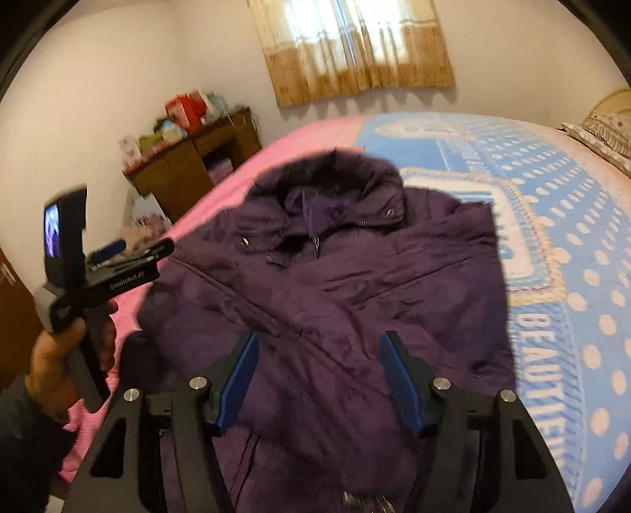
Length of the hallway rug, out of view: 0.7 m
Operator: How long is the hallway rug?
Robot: The hallway rug is 0.7 m long.
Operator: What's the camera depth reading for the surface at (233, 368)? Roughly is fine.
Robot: 81 mm.
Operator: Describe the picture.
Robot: A dark purple jacket lies on a bed with pink and blue patterned bedding, with black gripper jaws in front, a hand holding a device at the left, and a wooden desk and curtained window behind.
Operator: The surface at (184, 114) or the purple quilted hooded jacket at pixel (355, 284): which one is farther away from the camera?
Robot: The surface at (184, 114).
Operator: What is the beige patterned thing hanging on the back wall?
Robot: It is a curtain over a window.
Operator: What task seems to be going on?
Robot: Someone seems to be using hand-held grippers to handle or fold a garment on a bed.
